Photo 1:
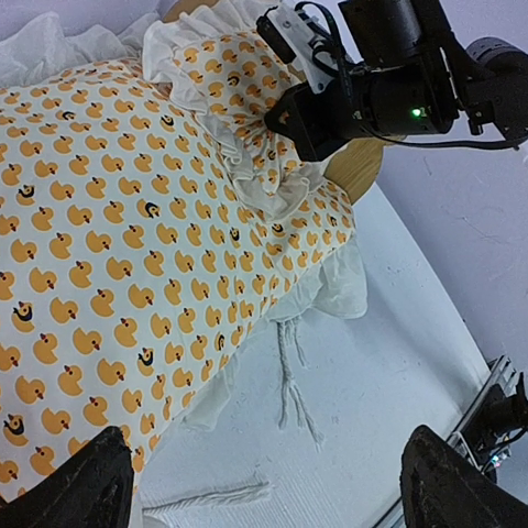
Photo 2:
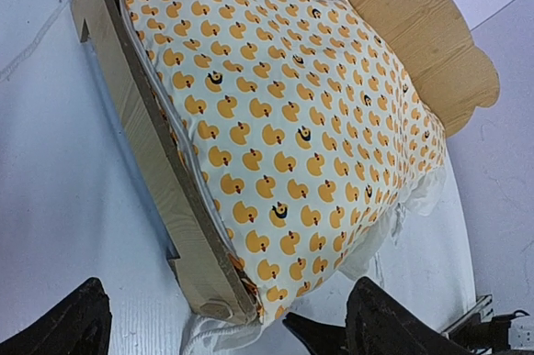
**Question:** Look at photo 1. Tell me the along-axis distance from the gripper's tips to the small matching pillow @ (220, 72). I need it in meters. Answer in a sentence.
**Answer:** Along the tool axis, the small matching pillow @ (220, 72) sits beyond the tool tip by 0.307 m.

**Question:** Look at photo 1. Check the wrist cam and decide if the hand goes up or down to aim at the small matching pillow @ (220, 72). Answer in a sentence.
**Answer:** To point right at the small matching pillow @ (220, 72), the image-frame shift for the gripper is up.

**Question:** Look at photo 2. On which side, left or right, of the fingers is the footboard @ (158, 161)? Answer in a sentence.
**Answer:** Relative to the gripper, the footboard @ (158, 161) is on the left.

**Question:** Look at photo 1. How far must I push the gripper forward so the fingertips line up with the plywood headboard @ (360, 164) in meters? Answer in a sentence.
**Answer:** In the gripper's forward direction, the gap from the tips to the plywood headboard @ (360, 164) measures 0.400 m.

